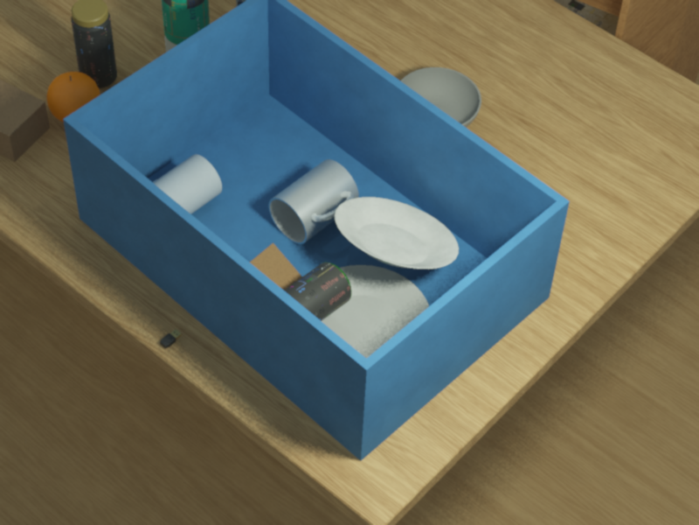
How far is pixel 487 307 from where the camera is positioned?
7.145ft

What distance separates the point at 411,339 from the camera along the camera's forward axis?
6.685 ft

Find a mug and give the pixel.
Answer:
(312,201)

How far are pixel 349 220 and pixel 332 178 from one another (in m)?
0.089

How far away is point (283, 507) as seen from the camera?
2.997 meters

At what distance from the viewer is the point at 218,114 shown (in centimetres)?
250.5

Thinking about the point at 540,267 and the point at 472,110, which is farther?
the point at 472,110

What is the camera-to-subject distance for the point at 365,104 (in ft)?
7.828

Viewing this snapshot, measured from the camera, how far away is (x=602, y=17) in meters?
3.485

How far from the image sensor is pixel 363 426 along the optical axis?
209.2 cm

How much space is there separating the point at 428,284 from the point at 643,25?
857 mm

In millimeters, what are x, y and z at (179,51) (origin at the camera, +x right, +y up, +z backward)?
(-251, 311, -2331)

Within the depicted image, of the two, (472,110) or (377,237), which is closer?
(377,237)

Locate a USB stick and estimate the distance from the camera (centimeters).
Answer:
(169, 339), 226.8 centimeters

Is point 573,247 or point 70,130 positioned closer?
point 70,130

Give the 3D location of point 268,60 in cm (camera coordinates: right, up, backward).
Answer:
(-12.9, 32.1, -252.2)

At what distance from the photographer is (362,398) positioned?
6.711ft

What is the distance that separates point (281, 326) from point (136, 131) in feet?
1.477

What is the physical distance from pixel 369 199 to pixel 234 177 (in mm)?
239
